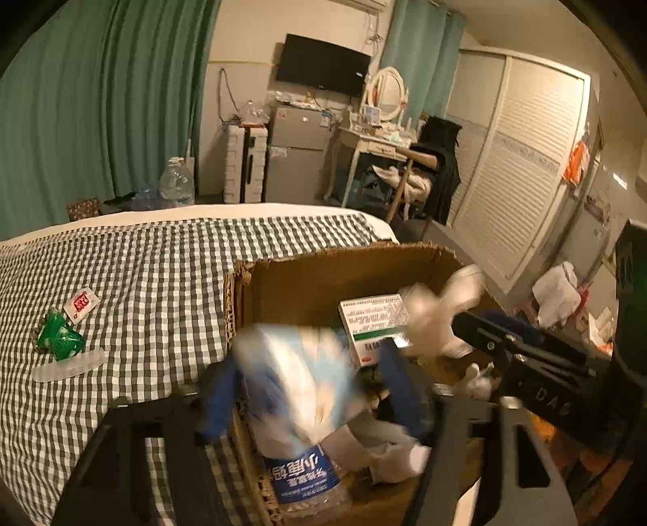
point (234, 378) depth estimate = 91 millimeters
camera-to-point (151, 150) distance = 1507 millimeters
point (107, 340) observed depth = 248 millimeters
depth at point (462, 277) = 168 millimeters
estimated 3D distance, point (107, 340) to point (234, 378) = 301 millimeters
